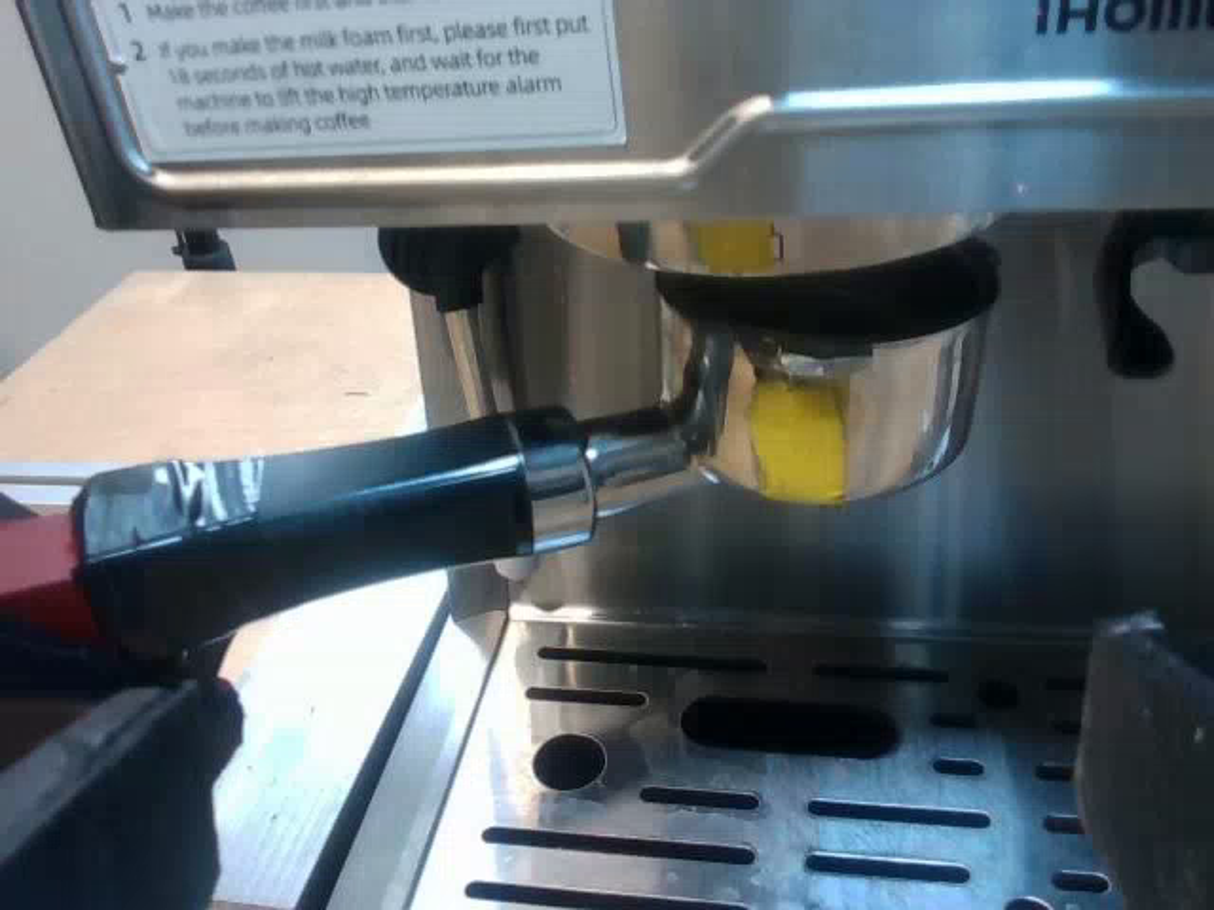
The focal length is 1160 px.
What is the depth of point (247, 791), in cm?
31.0
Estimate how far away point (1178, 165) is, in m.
0.143
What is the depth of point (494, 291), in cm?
29.6
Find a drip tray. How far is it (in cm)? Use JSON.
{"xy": [797, 797], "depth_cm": 28.6}
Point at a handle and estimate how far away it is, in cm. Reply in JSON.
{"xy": [304, 531], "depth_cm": 19.3}
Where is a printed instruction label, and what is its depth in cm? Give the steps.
Position in the image: (361, 67)
Edge pixels: (99, 83), (621, 83)
Span in pixels = 621 − 99 = 522 px
Real span ≈ 7.2 cm
Distance = focal length × real span / span in pixels = 1160 × 7.2 / 522 = 16.0 cm
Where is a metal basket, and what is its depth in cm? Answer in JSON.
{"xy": [854, 418], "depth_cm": 20.4}
